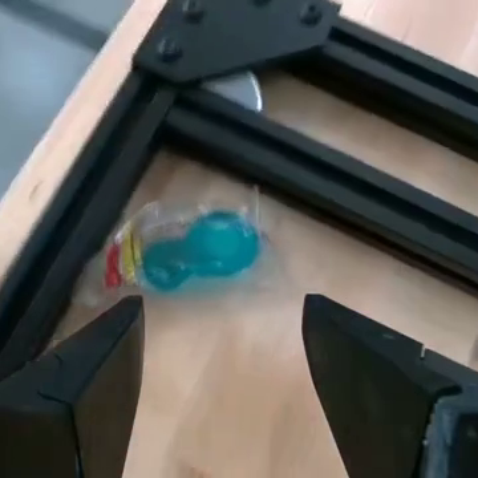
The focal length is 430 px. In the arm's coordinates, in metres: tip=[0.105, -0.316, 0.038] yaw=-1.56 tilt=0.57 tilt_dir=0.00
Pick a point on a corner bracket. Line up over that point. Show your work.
Corner bracket: at (240, 33)
Spot straight below the gripper: (217, 317)
Gap right in the image: about 0.009 m
Gap up in the image: about 0.102 m
Image right, in the arm's axes = (cos(yaw), sin(yaw)) = (cos(-1.56), sin(-1.56)) = (0.011, -1.000)
Image up, in the arm's axes = (-sin(yaw), cos(yaw)) = (1.000, 0.011)
Move = gap right * image right + gap up * image up = 0.009 * (0.011, -1.000) + 0.102 * (1.000, 0.011) = (0.102, -0.008) m
New position = tip + move = (0.105, -0.316) + (0.102, -0.008) = (0.207, -0.324) m
Length of the move = sqrt(0.102^2 + (-0.008)^2) = 0.102 m
Lined up to begin with (within 0.02 m)? 0.102 >= 0.02, so no
